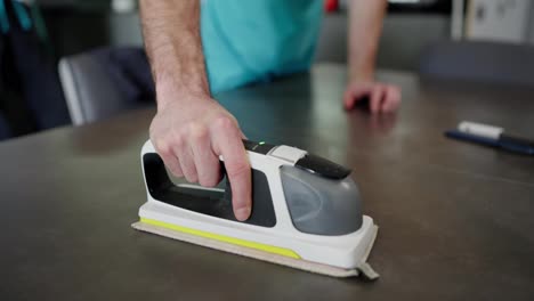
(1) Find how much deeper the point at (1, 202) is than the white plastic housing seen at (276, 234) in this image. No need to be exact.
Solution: 15 cm
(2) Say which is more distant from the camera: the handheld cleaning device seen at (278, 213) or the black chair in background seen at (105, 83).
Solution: the black chair in background
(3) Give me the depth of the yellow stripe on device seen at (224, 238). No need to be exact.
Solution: 86 cm
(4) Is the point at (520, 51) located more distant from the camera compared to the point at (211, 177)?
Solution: yes
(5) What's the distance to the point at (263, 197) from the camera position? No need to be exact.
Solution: 84 cm
